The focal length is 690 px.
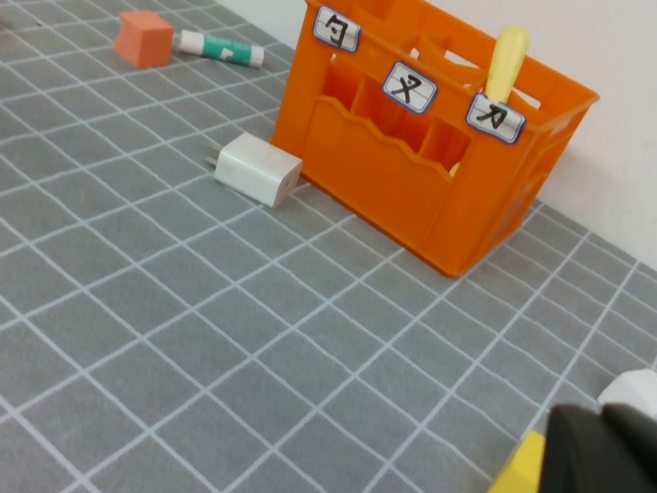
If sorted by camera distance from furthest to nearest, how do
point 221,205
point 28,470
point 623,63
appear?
1. point 623,63
2. point 221,205
3. point 28,470

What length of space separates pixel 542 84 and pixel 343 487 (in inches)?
13.56

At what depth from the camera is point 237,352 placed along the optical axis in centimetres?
38.5

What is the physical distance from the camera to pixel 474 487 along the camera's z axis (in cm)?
36.4

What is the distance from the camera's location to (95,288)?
0.389 m

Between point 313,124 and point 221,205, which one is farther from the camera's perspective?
point 313,124

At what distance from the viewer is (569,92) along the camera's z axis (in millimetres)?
522

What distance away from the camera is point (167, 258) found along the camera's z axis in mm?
428

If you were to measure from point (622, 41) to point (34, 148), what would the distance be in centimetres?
46.6

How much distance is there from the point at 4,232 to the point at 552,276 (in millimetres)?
397

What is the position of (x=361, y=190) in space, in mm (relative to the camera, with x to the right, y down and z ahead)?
(25, -42, 530)

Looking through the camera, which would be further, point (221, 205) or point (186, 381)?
point (221, 205)

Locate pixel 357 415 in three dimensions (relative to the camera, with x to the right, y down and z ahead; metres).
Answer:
(0.016, 0.092, 0.376)

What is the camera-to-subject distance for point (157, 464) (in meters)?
0.316

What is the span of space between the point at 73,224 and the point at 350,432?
0.685 feet

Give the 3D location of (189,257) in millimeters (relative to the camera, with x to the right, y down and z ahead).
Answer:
(-87, 7, 436)

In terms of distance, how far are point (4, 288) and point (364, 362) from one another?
0.203m

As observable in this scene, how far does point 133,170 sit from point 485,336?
26.7 centimetres

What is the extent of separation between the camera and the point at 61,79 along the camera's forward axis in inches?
21.32

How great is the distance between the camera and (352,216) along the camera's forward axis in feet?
1.751

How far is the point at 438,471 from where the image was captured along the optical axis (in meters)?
0.364

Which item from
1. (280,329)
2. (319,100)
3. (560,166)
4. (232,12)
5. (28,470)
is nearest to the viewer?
(28,470)

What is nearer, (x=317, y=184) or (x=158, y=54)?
(x=317, y=184)
